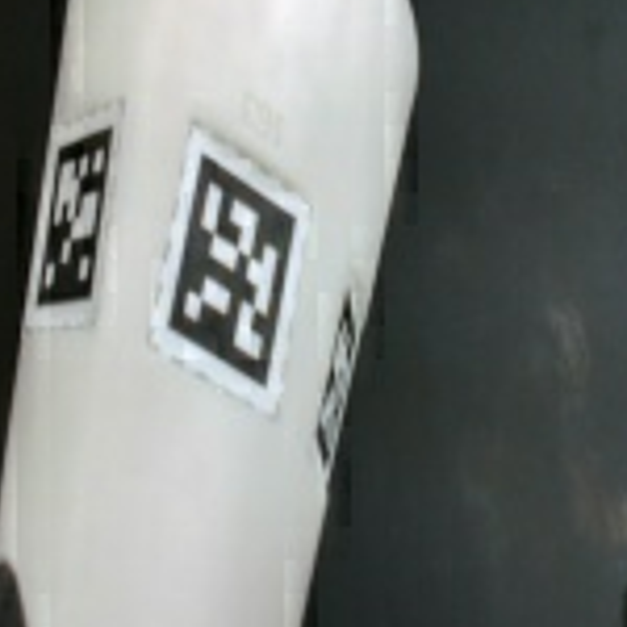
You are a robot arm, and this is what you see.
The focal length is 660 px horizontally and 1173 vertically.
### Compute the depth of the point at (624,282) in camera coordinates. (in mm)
about 216 mm

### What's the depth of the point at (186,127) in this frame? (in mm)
about 128 mm

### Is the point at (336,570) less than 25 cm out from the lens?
yes

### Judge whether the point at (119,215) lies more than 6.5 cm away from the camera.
yes

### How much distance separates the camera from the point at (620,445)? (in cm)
about 20.2 cm

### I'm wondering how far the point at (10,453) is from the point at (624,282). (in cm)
about 18.3 cm

